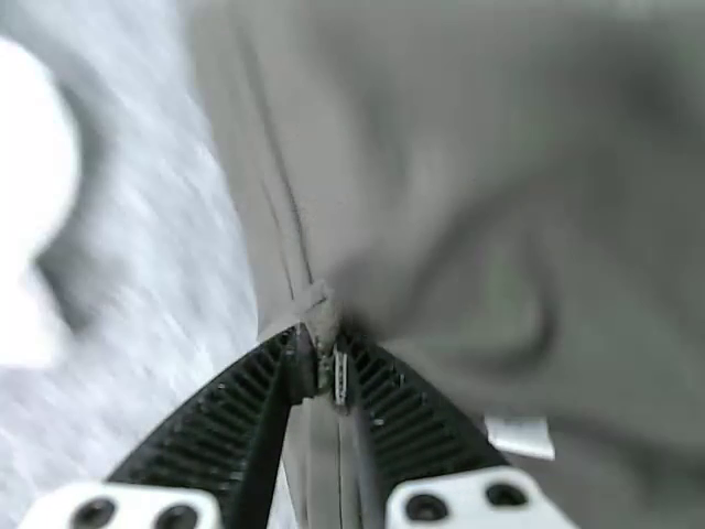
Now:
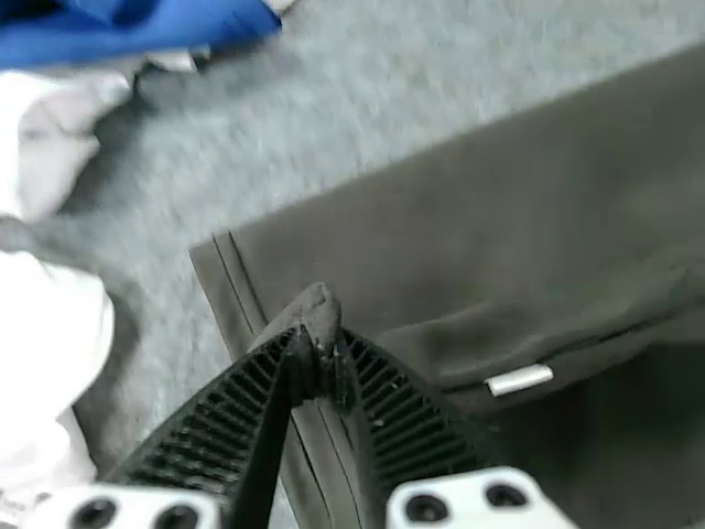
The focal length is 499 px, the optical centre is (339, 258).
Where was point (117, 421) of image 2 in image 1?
[86, 266]
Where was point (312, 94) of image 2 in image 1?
out of view
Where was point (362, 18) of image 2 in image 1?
out of view
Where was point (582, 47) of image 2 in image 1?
out of view
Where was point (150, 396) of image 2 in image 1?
[130, 243]
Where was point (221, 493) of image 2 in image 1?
on the gripper
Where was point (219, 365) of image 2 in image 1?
[224, 218]
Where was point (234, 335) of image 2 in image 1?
[245, 183]
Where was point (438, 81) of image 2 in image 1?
out of view
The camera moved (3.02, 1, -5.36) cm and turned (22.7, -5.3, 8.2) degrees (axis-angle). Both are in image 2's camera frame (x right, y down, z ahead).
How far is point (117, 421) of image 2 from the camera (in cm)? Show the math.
In image 1: (86, 266)
Lens distortion: small
Corrected for the turn = (86, 266) rotated by (-22.7, 5.3, -8.2) degrees = (138, 507)
Disparity in y = 507 - 421 = 86 px
Pixels from centre = 507 - 258 = 249 px
Depth = (focal length · move down - pixels from centre · move ahead) / disparity = (499 · 1 - 249 · (-5.36)) / 86 = (499 - (-1334.64)) / 86 = 1833.64 / 86 = 21.3 cm
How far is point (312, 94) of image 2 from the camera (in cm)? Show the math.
In image 1: out of view, so can't triangulate
Depth by eye ≈ 23.8 cm
